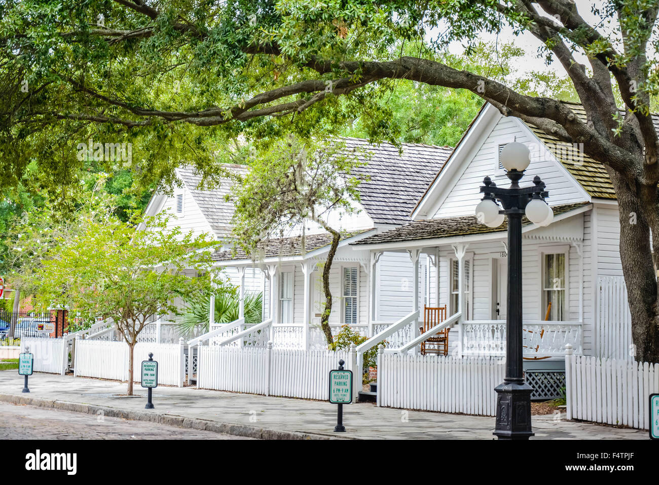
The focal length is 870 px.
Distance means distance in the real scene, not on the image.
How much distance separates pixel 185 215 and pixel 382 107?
1634 cm

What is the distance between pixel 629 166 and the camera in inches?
609

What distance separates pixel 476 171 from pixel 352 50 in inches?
388

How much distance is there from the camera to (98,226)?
74.9 ft

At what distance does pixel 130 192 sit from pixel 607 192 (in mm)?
11906

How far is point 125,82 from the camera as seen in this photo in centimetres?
1667

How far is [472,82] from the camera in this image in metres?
14.5

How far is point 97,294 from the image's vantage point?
21.1 m

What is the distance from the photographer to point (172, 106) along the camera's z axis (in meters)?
19.5

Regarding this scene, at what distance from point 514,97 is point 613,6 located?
8.45 ft

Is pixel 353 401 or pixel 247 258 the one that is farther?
pixel 247 258

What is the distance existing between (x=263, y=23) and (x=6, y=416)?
912cm

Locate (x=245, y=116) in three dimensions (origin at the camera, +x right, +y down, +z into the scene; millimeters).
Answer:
(-1467, -2190, 15148)

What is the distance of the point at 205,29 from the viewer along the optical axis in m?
14.9

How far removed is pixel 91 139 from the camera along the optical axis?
2006 centimetres

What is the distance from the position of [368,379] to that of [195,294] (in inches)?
200

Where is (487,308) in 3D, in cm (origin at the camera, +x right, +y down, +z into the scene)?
(419, 174, 2308)

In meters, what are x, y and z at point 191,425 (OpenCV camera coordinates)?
(-2.51, 3.33, 15.87)

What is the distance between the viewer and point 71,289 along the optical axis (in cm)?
2227
